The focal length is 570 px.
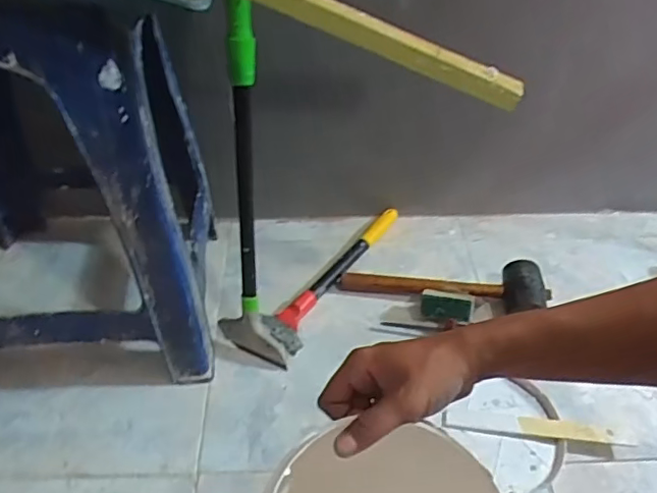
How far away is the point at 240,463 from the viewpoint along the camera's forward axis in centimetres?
65.0

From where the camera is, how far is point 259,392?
0.719m

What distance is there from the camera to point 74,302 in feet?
2.757

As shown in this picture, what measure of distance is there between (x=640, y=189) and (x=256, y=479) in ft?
2.574

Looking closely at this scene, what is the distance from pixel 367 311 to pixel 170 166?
0.356 m

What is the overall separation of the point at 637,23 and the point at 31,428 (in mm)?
942

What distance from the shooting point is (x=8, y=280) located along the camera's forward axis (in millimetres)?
825

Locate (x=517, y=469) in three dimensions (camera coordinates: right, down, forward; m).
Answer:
(0.215, 0.252, 0.644)

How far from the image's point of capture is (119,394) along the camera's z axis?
705 millimetres

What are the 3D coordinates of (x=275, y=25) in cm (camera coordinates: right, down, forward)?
(-5.7, -23.6, 60.9)

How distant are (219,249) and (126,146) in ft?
1.281

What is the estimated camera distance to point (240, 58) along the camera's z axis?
0.624m

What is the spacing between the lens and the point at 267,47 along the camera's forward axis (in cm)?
68.2

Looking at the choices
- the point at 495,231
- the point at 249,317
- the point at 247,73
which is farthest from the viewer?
the point at 495,231

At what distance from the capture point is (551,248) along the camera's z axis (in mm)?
919

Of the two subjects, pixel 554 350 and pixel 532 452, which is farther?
pixel 532 452

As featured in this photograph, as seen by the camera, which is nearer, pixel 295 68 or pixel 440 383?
pixel 440 383

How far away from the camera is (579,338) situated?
1.465 feet

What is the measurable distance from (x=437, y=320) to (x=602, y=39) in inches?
17.66

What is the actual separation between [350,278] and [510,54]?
1.249 feet

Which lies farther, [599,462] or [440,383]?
[599,462]

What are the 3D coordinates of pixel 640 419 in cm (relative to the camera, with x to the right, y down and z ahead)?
(39.3, 21.8, 71.7)

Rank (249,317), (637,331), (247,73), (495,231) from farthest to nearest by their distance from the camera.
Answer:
(495,231)
(249,317)
(247,73)
(637,331)
